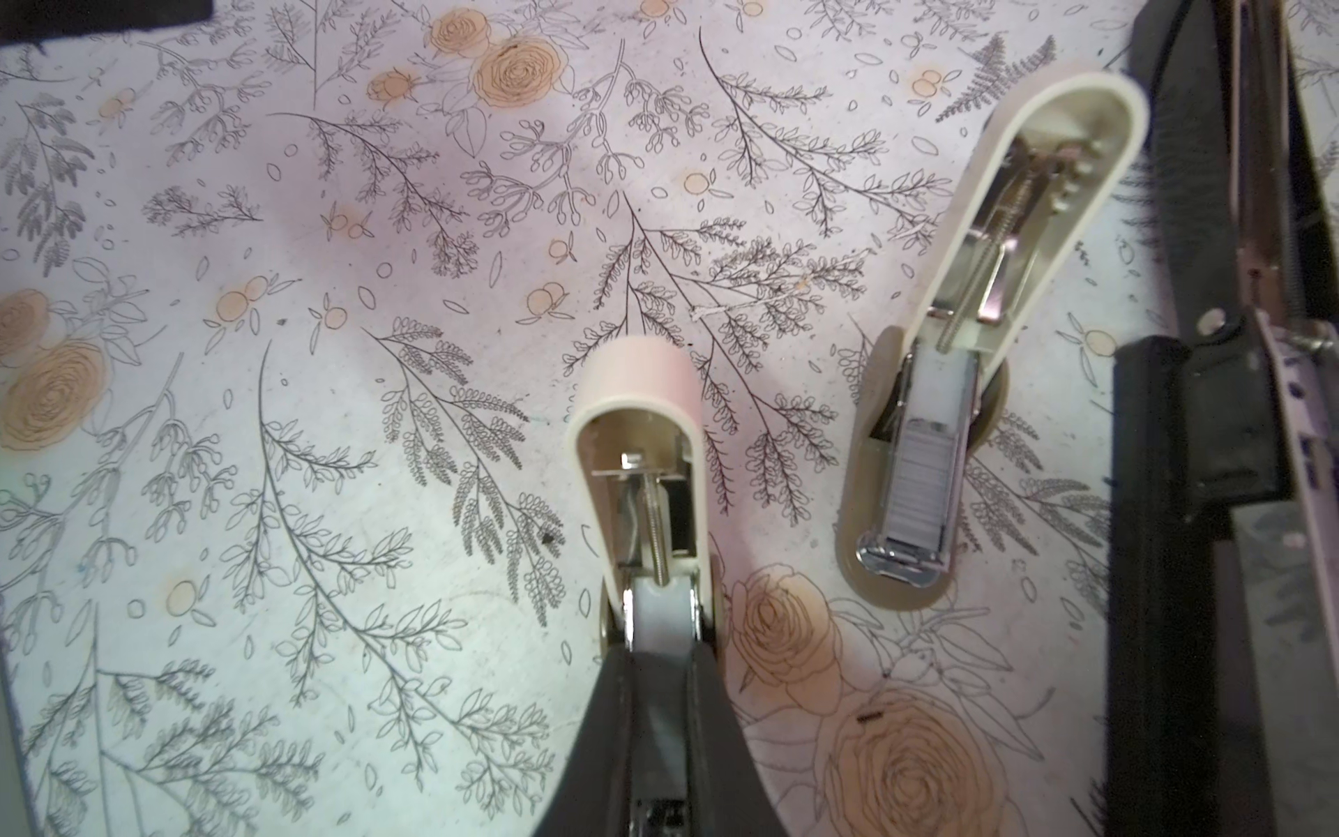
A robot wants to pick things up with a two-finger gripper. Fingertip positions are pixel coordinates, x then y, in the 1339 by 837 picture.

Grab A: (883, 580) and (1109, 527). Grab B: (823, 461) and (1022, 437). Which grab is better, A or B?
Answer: B

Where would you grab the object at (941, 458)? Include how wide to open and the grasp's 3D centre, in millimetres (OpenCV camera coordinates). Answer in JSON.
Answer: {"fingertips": [[869, 286], [1137, 243]], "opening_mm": 58, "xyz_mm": [74, -29, 102]}

